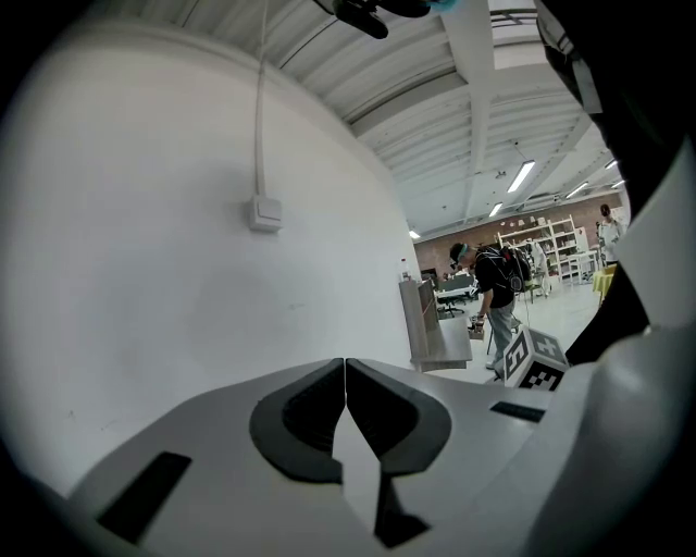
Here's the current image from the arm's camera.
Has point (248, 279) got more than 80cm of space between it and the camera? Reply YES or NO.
NO.
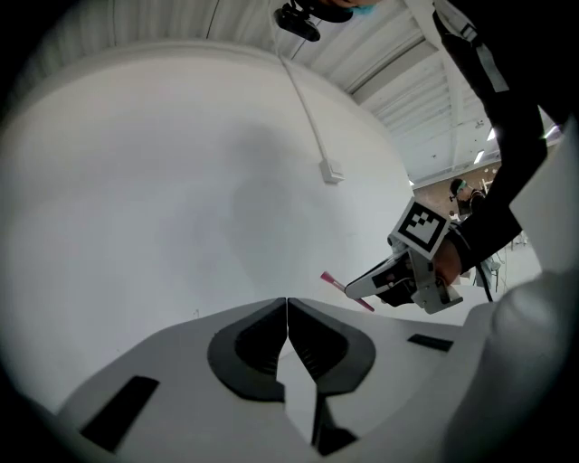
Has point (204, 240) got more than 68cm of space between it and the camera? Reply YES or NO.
NO.
